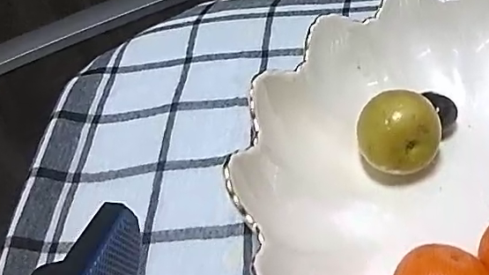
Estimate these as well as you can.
Does the checked cloth located at (x=167, y=102) appear to the left or to the right of the green fruit located at (x=398, y=129) in the frame?
Left
So if the dark cherry located at (x=444, y=107) were to go to where the green fruit located at (x=398, y=129) is, what's that move in the camera's left/right, up/down and forward/back?
Left by 3.4 cm, then down by 0.8 cm, then back by 3.5 cm
Is a gripper opening of 10 cm too small to fit around the green fruit located at (x=398, y=129)?
No
